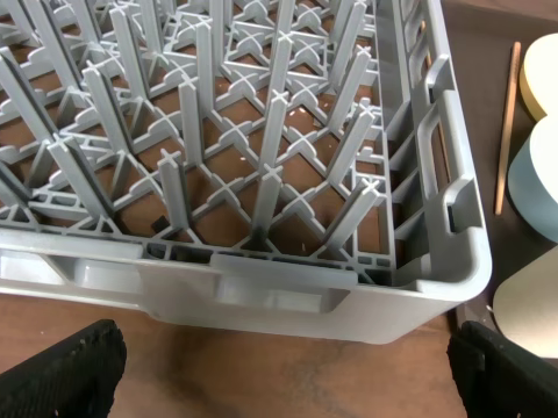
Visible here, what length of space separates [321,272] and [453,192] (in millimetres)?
96

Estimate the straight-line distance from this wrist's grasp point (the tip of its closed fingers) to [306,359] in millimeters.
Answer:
162

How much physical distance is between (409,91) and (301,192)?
0.113m

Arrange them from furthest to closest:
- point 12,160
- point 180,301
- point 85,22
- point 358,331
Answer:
1. point 85,22
2. point 12,160
3. point 358,331
4. point 180,301

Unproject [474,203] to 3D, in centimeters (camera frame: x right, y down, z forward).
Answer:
(10.2, -0.3, 19.5)

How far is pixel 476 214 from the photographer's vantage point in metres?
0.193

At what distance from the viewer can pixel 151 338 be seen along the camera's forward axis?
0.236 m

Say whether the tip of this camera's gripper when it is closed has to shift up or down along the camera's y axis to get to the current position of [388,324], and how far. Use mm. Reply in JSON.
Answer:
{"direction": "down", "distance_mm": 31}

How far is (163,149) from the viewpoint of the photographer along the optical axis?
10.41 inches

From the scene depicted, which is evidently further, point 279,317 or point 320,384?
point 320,384

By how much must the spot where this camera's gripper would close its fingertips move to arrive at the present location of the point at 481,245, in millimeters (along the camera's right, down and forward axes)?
(100, -16, 88)

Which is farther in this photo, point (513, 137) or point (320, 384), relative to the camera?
point (513, 137)

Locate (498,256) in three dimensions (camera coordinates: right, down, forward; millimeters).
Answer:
(173, 37, 294)

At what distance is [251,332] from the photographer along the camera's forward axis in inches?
9.70

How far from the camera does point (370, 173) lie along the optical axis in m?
0.302

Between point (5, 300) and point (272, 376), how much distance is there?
172mm

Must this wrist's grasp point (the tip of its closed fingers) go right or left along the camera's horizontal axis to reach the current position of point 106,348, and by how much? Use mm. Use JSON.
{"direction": "left", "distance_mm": 44}

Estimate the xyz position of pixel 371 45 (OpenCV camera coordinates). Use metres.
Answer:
(0.091, -0.161, 0.369)

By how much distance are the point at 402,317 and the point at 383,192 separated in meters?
0.117

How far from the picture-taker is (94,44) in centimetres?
31.5

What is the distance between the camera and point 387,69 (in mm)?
331

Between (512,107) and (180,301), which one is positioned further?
(512,107)

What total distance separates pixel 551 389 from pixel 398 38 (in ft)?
1.028

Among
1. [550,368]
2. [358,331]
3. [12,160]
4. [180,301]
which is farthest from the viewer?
[12,160]

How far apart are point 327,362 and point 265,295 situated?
0.280 ft

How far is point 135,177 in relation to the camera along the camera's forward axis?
0.898ft

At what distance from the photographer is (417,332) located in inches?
10.31
